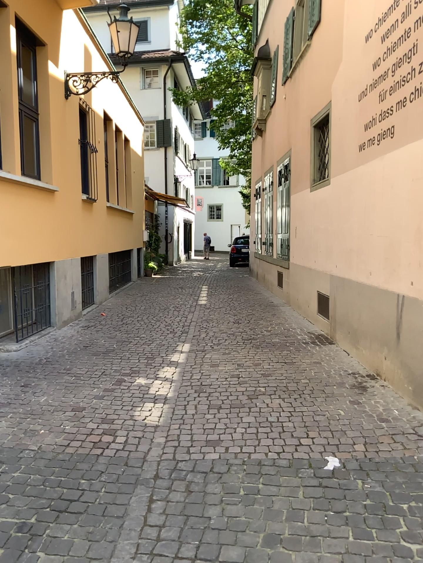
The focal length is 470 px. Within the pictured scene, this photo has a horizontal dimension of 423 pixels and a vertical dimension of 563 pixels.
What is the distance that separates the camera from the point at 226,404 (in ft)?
13.5

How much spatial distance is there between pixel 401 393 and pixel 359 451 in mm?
1242

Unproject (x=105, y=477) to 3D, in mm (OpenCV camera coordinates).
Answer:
(-658, 1221, 2898)

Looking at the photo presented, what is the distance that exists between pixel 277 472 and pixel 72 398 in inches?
82.6

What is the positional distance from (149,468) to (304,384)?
1.99 meters

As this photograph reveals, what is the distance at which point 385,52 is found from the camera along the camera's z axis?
436 centimetres

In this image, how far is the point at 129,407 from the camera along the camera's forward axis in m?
4.05

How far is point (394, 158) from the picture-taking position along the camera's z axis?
4.28m

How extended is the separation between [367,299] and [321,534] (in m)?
2.96

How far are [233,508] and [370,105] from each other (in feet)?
13.0

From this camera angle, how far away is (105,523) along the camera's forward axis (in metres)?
2.44

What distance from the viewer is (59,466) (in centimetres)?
301

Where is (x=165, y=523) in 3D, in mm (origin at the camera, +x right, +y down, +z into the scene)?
(-246, 1274, 2451)

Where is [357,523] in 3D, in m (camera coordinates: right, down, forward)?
(0.74, 1.25, 2.41)

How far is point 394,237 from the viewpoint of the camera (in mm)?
4312

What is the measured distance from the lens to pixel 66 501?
2623mm

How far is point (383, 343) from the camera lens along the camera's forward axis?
179 inches
